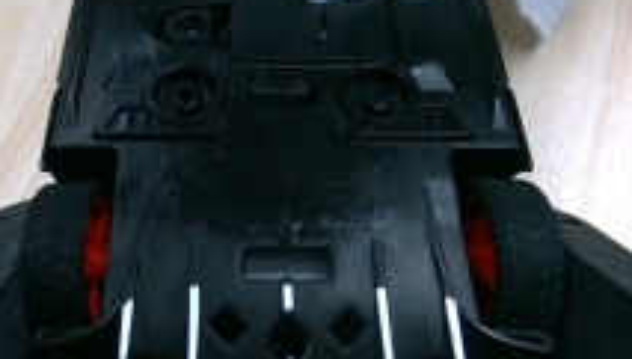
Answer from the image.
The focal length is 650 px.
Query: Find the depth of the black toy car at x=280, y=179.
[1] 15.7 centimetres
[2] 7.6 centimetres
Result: [2] 7.6 centimetres
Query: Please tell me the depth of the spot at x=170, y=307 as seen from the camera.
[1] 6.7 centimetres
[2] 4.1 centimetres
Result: [1] 6.7 centimetres
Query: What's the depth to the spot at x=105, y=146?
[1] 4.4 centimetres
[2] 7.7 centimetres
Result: [2] 7.7 centimetres
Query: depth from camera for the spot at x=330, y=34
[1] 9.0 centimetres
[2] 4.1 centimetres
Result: [1] 9.0 centimetres
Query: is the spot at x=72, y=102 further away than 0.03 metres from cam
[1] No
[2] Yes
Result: [2] Yes
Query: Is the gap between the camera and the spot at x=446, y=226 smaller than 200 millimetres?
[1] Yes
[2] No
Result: [1] Yes
